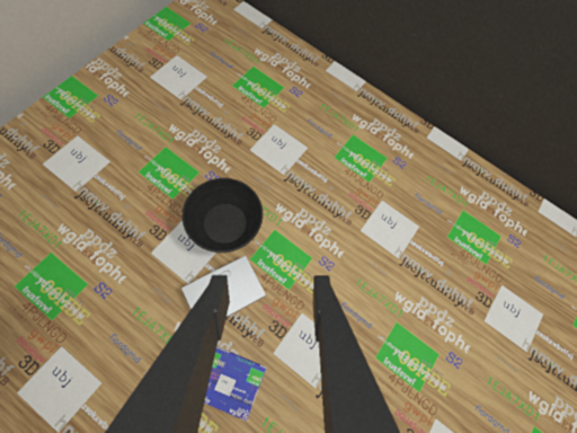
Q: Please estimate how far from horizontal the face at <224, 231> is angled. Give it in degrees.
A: 0
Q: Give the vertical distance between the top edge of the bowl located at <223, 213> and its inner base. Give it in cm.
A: 4.4
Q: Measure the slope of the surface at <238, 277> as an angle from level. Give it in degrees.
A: 0
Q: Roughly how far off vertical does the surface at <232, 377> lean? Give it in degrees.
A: 90
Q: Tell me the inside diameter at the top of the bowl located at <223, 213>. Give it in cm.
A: 11.5
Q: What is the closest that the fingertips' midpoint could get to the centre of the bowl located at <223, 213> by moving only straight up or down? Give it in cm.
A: 16.8
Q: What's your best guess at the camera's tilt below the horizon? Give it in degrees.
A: 69
